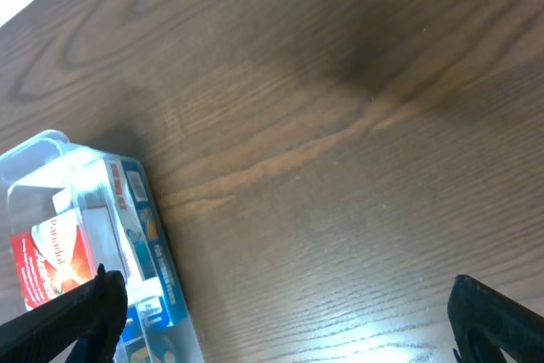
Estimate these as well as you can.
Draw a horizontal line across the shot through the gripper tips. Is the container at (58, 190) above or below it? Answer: The container at (58, 190) appears above the gripper tips in the shot.
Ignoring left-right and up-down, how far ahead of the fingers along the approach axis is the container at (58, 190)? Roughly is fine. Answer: That'd be 0.24 meters.
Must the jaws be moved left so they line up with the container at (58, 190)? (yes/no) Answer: Yes.
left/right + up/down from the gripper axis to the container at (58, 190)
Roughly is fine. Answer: Go 0.24 meters to the left and 0.08 meters down.
